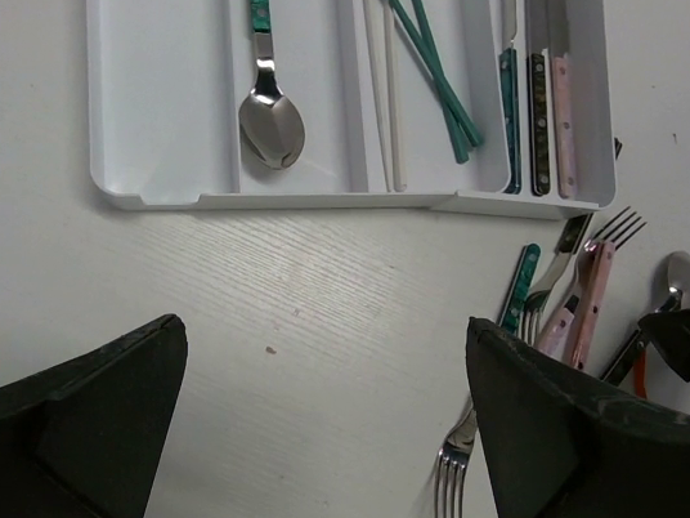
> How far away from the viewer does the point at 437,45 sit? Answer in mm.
384 mm.
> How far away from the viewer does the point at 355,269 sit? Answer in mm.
347 mm.
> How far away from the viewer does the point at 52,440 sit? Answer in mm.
82 mm.
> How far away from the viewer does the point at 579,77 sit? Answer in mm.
408 mm.
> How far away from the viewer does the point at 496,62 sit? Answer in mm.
371 mm.
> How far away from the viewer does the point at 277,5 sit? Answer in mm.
351 mm.
